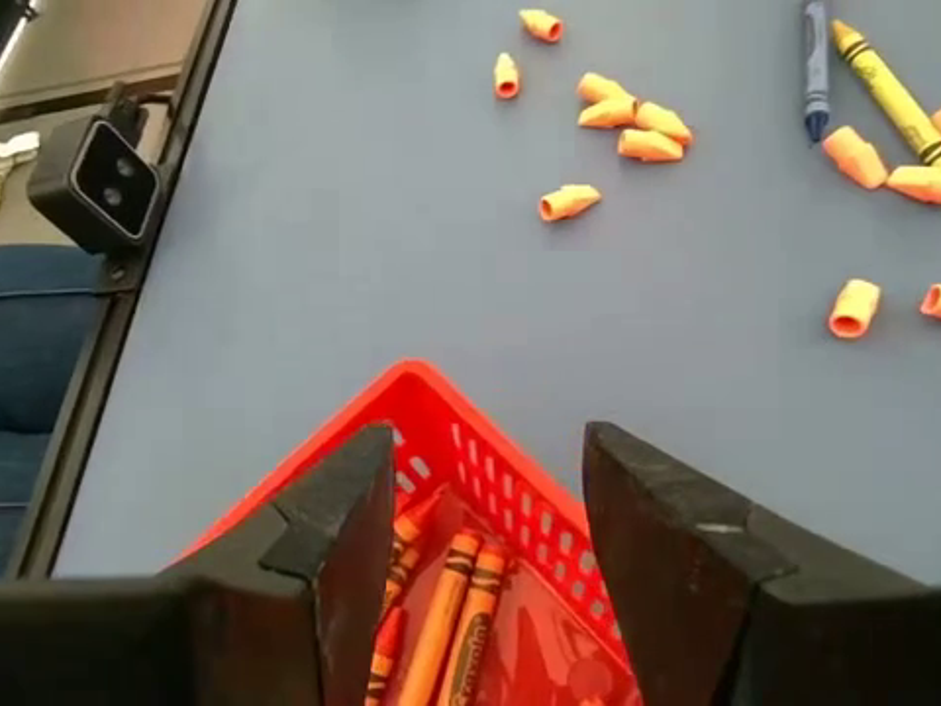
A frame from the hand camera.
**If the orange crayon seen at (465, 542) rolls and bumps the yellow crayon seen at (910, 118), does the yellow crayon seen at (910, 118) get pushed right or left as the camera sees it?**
Right.

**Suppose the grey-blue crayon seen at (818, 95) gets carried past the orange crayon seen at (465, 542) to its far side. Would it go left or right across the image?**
Left.

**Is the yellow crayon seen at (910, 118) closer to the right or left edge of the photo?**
Right.

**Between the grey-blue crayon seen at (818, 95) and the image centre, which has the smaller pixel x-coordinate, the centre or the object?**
The centre.

